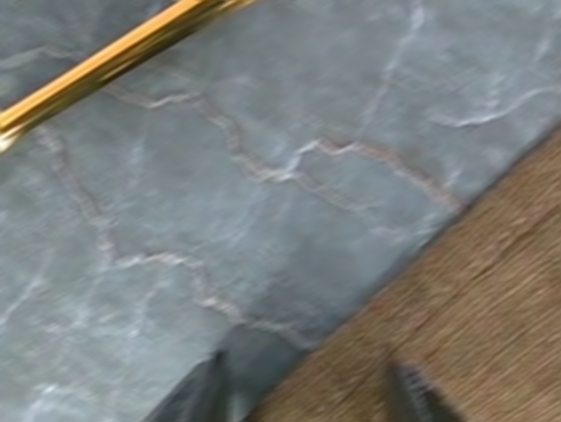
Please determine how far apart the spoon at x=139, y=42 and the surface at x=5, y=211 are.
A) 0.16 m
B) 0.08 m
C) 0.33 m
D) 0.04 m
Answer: D
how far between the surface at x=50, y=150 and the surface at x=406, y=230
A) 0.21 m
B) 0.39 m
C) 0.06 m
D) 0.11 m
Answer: C
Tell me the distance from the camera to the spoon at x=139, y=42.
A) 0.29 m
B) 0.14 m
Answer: B
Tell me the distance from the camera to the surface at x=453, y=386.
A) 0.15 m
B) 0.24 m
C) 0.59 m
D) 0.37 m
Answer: A
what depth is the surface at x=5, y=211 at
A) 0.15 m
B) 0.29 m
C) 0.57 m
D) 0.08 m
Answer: A
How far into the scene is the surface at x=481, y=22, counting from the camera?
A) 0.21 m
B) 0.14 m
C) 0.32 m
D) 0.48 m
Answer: B
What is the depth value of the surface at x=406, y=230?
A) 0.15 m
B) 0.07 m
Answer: A
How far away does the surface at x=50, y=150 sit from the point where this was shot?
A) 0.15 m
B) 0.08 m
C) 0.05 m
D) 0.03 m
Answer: A
